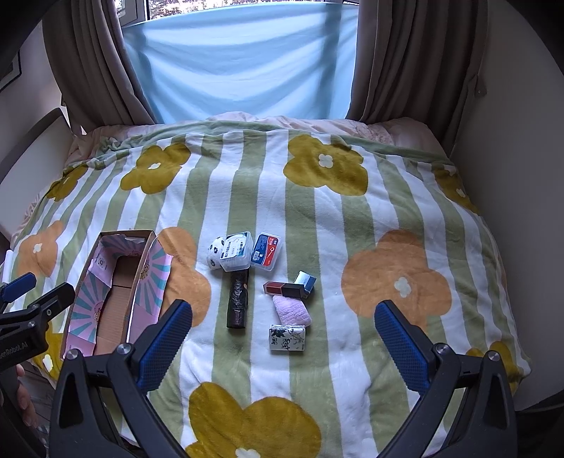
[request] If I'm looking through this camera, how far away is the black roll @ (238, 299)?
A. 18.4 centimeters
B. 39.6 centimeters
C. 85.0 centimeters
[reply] B
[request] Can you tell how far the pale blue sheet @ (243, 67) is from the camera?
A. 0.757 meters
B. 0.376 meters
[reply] A
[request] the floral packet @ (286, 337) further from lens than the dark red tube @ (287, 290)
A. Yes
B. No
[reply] B
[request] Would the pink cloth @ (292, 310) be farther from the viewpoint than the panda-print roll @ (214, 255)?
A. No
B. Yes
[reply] A
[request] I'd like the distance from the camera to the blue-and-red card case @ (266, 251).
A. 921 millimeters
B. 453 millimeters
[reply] B
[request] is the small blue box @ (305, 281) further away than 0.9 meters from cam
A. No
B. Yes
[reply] A
